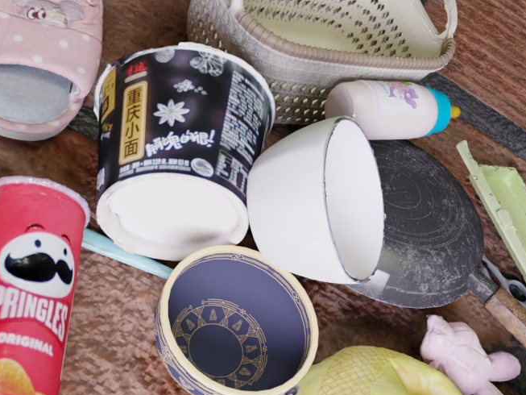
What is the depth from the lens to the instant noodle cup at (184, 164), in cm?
53.7
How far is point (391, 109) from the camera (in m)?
0.637
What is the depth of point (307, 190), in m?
0.484
